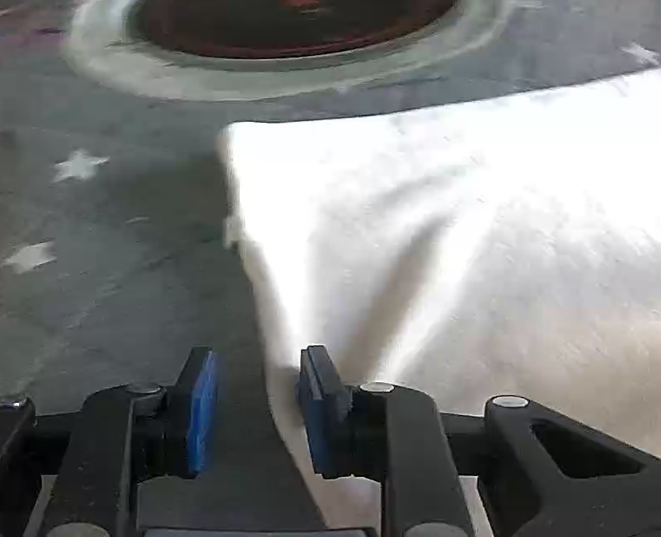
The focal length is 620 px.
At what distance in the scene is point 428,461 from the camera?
83mm

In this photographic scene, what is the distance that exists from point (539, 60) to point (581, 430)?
276 mm

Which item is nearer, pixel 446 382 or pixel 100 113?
pixel 446 382

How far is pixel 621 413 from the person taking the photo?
6.40 inches

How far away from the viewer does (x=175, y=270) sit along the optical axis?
21.6 centimetres

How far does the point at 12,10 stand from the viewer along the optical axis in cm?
42.2

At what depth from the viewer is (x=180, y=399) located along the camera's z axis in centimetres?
10.8

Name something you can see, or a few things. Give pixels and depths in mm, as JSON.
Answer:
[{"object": "round dark inset", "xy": [294, 7], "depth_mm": 381}]

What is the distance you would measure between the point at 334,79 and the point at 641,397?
0.217 meters

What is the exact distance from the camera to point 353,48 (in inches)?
13.10

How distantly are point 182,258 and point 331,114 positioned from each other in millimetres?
108

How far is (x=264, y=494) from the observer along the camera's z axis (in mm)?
158

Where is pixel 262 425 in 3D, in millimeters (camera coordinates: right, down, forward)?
(-19, 46, 173)

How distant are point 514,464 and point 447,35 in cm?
31.0

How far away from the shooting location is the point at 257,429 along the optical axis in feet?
0.565

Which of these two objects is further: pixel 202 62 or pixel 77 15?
pixel 77 15

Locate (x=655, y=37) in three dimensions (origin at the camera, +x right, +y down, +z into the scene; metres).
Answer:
(0.216, -0.143, 0.339)
